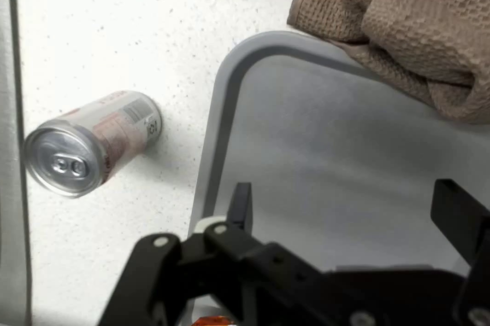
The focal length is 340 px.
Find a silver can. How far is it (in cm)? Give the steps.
Location: (115, 127)
Edges: (29, 175), (160, 113)
Span in the image = sqrt((160 - 29)^2 + (175 - 113)^2) = 145 px
True span: about 11.4 cm
Depth = focal length * true span / span in the image = 340 * 11.4 / 145 = 26.7 cm
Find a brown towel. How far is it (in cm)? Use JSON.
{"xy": [465, 55], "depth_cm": 19.8}
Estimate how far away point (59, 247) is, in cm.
40.1
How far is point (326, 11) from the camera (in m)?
0.26
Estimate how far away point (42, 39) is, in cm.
30.1
